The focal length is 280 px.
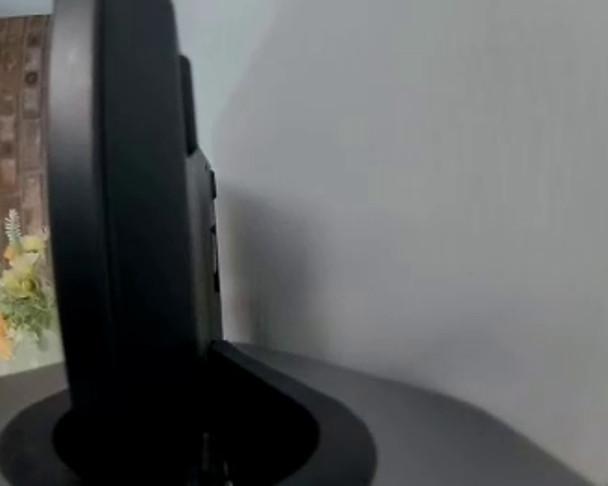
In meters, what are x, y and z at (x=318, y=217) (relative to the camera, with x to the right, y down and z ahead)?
(0.005, -0.009, 0.103)

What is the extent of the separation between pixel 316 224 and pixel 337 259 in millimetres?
15

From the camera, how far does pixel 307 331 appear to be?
0.380ft

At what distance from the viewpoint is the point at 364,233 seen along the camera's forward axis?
89 mm

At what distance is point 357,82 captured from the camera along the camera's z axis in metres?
0.081

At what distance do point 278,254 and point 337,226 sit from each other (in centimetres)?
3.9

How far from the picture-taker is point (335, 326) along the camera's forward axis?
102 millimetres

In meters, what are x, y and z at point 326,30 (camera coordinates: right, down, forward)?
(0.013, -0.071, 0.084)

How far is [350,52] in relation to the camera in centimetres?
8.0

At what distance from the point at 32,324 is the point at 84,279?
38.6 centimetres

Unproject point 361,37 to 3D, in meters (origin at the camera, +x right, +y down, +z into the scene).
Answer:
(0.022, -0.060, 0.076)

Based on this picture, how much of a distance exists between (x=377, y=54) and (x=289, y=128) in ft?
0.153

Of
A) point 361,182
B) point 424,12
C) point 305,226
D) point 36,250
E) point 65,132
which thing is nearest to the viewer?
point 65,132

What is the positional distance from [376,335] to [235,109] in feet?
0.419

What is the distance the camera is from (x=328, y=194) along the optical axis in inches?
3.86

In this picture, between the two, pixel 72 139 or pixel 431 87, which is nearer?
pixel 72 139

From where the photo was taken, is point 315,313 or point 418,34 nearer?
point 418,34

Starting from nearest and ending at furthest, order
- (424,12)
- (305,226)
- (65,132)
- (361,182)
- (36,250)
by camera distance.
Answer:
(65,132) < (424,12) < (361,182) < (305,226) < (36,250)

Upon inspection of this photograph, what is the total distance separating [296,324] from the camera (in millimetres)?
121

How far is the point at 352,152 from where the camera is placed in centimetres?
8.8

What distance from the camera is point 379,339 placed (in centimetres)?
8.8

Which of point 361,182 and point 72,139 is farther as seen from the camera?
point 361,182

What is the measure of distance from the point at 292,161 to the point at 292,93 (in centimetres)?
2.7
